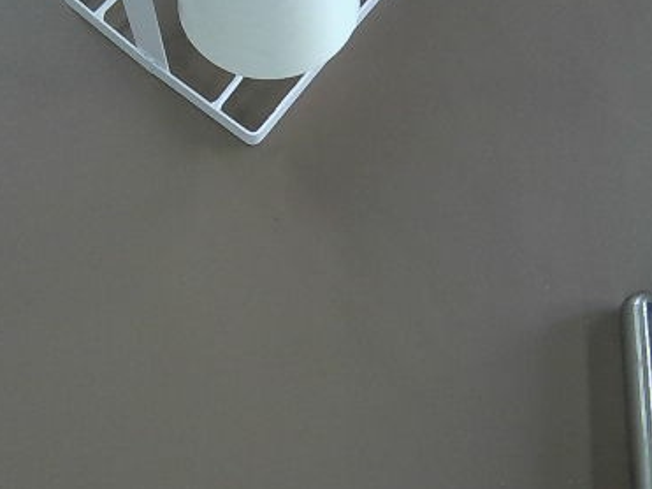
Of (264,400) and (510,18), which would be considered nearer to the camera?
(264,400)

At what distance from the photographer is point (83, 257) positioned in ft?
1.279

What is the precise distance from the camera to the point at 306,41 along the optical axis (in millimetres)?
313

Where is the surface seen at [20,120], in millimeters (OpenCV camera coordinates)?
(-154, -63, 404)

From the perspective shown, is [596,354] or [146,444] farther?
[596,354]

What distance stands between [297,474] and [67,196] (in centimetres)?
17.4

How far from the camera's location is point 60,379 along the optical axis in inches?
14.78

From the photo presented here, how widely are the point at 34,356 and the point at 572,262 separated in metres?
0.263

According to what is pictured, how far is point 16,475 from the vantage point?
36.3 centimetres

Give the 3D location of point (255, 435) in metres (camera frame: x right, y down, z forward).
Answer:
(-0.033, 0.088, 0.377)

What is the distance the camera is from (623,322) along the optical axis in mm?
397

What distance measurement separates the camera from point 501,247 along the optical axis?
0.410 m

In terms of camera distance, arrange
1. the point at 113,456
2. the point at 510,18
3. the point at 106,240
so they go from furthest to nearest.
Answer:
the point at 510,18
the point at 106,240
the point at 113,456

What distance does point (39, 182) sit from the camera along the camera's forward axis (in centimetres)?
39.7

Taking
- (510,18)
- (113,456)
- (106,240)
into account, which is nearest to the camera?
(113,456)

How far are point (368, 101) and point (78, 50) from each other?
15.2 cm

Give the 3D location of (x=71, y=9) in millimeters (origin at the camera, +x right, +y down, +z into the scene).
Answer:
(-134, -123, 420)

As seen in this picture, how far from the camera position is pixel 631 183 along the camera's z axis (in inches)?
16.66

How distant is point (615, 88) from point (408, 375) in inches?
7.34

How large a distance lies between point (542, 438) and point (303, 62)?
206 millimetres

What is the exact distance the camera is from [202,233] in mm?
398

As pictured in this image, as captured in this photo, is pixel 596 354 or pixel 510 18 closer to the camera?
pixel 596 354

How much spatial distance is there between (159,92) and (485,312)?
197 mm
